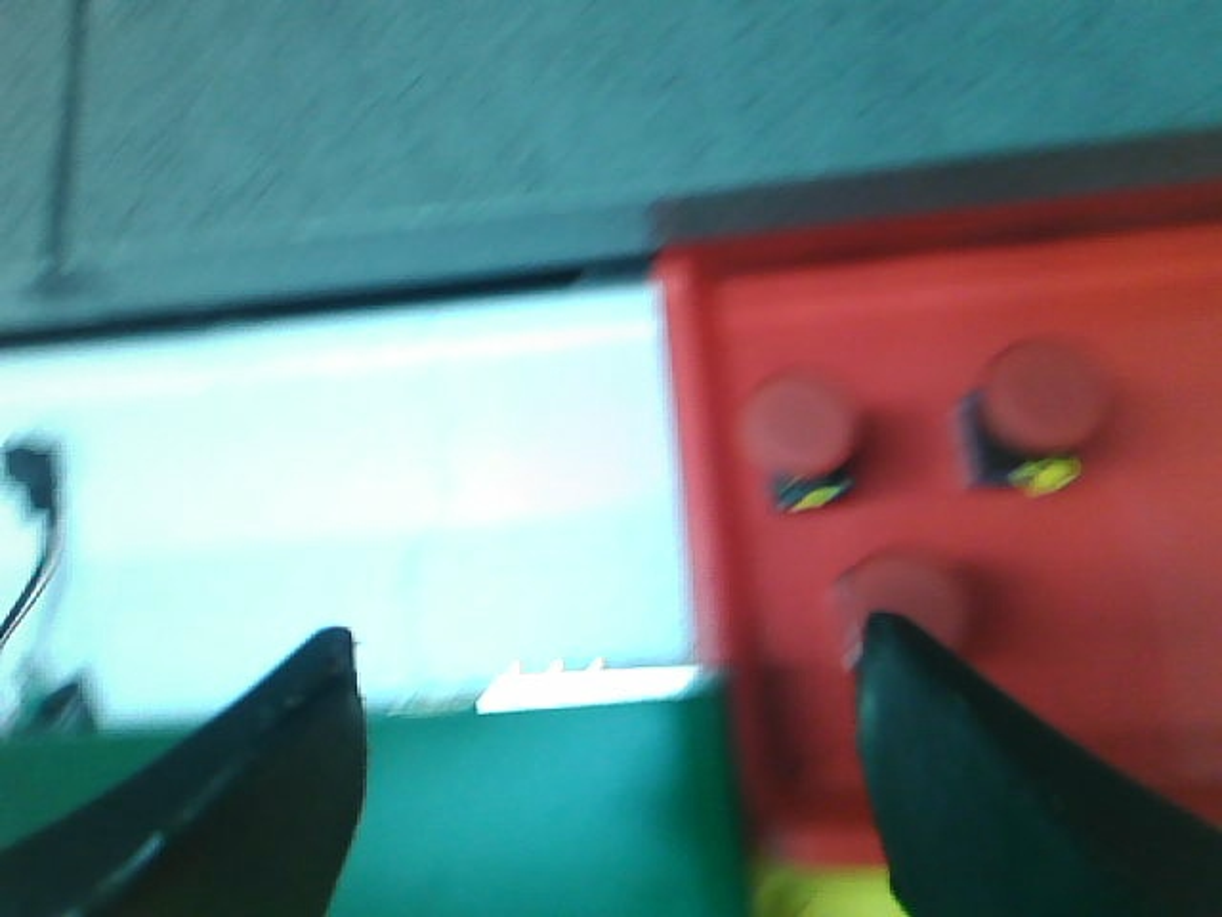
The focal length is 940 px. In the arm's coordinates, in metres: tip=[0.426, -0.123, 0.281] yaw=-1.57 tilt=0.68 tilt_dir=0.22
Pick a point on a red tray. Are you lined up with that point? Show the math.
Red tray: at (1093, 581)
Spot straight below the gripper: (731, 712)
Offset right in the picture ≈ 0.128 m
Offset up in the picture ≈ 0.045 m
Picture right, in the arm's axes = (cos(yaw), sin(yaw)) = (cos(-1.57), sin(-1.57)) = (0.001, -1.000)
Picture up, in the arm's axes = (-sin(yaw), cos(yaw)) = (1.000, 0.001)
Move = offset right × picture right + offset up × picture up = 0.128 × (0.001, -1.000) + 0.045 × (1.000, 0.001) = (0.045, -0.128) m
New position = tip + move = (0.426, -0.123) + (0.045, -0.128) = (0.471, -0.251) m
Distance to move = √(0.045² + (-0.128)²) = 0.136 m
Lined up (within 0.02 m)? 0.136 ≥ 0.02, so no
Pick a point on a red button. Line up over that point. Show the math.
Red button: at (1045, 400)
Spot straight below the gripper: (731, 712)
Offset right in the picture ≈ 0.101 m
Offset up in the picture ≈ 0.090 m
Picture right, in the arm's axes = (cos(yaw), sin(yaw)) = (cos(-1.57), sin(-1.57)) = (0.001, -1.000)
Picture up, in the arm's axes = (-sin(yaw), cos(yaw)) = (1.000, 0.001)
Move = offset right × picture right + offset up × picture up = 0.101 × (0.001, -1.000) + 0.090 × (1.000, 0.001) = (0.090, -0.101) m
New position = tip + move = (0.426, -0.123) + (0.090, -0.101) = (0.516, -0.224) m
Distance to move = √(0.090² + (-0.101)²) = 0.135 m
Lined up to begin with (within 0.02 m)? 0.135 ≥ 0.02, so no
